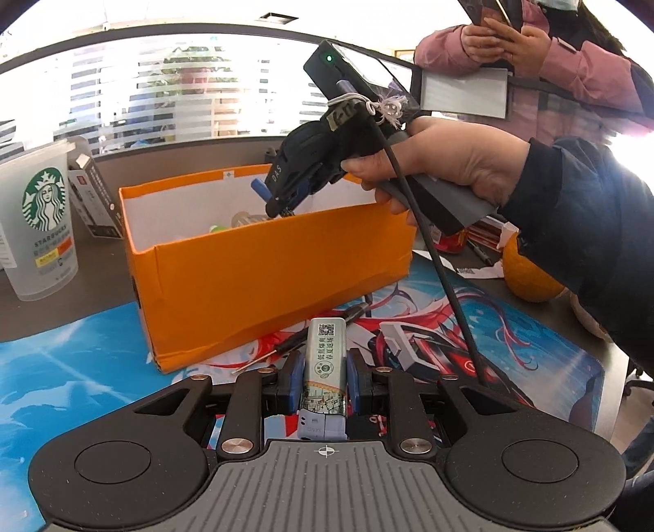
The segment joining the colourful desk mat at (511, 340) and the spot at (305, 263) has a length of 0.224 m.
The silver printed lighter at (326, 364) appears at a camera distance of 0.123 m.
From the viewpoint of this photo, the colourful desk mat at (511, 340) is 0.274 m away.
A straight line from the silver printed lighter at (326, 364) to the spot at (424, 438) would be 0.066 m long.
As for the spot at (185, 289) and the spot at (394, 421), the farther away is the spot at (185, 289).
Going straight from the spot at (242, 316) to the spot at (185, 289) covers 0.053 m.
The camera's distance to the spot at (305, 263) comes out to 0.241 m.
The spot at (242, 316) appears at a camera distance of 0.224 m.
